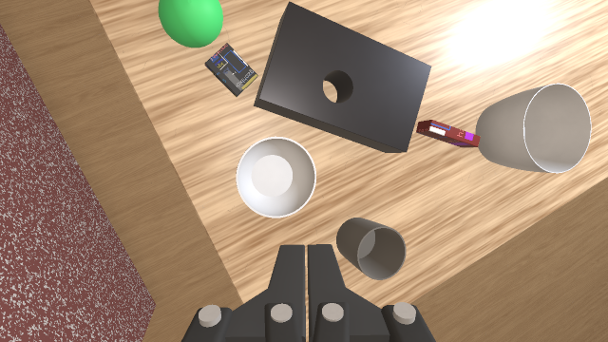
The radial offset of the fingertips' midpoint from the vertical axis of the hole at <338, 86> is 163 mm.
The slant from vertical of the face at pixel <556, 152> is 5 degrees.
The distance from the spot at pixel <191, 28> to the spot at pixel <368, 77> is 203 mm.
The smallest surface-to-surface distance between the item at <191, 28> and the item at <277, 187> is 120 mm.
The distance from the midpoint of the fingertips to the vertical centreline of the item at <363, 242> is 182 mm.
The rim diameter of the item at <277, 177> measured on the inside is 91 mm.
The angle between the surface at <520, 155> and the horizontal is 88 degrees.
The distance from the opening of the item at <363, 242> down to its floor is 71 mm.
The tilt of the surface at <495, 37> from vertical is 90 degrees.
